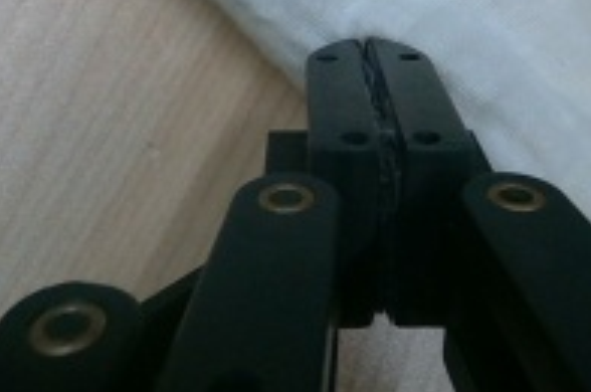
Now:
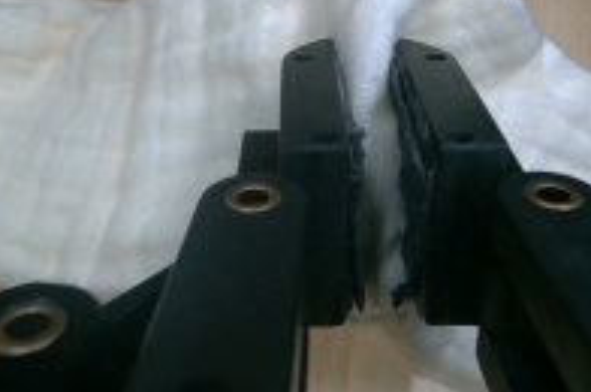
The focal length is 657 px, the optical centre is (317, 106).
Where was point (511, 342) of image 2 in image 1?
on the gripper
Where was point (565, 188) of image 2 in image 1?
on the gripper
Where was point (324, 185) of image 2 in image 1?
on the gripper
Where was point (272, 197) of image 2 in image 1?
on the gripper
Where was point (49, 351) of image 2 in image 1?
on the gripper
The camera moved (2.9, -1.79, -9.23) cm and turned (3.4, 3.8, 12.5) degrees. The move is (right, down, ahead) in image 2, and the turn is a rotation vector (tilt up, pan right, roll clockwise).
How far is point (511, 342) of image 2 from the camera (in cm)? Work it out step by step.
In image 1: it moves with the camera, so can't triangulate
Depth ≈ 7.6 cm
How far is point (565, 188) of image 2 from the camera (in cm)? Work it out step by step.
In image 1: it moves with the camera, so can't triangulate
Depth ≈ 7.4 cm
